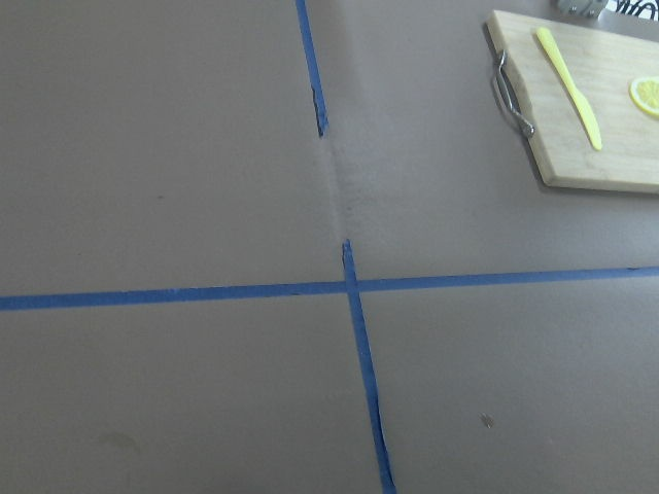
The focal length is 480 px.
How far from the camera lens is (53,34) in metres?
0.405

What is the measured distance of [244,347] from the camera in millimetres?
339

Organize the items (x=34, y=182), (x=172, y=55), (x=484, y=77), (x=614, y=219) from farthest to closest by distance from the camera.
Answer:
(x=484, y=77), (x=614, y=219), (x=172, y=55), (x=34, y=182)

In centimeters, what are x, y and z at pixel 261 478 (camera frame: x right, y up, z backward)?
(-4.4, -14.6, -30.6)

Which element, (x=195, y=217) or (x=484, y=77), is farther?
(x=484, y=77)

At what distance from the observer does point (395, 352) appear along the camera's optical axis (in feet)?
1.213

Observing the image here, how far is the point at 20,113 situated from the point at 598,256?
52.8 centimetres

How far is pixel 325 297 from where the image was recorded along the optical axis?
0.373 meters

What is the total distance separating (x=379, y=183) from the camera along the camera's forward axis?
43.6cm

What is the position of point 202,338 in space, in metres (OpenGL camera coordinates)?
(-0.089, -0.062, -0.333)

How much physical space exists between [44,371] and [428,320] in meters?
0.275

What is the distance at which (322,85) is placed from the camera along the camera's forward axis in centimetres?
46.8

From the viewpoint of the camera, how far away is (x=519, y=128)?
52.4 cm

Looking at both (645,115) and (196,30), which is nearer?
(196,30)

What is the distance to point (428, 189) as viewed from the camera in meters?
0.450

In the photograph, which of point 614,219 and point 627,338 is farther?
point 614,219

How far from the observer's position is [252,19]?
1.572 ft

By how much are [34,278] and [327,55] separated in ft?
1.107

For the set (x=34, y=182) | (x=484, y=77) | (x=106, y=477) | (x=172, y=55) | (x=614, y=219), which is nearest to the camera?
(x=106, y=477)

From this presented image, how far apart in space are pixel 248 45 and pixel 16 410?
1.180 feet

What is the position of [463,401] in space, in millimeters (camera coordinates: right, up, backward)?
(103, -117, -368)

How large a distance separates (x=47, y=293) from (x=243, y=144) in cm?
19.0

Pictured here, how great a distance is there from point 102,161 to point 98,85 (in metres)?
0.075
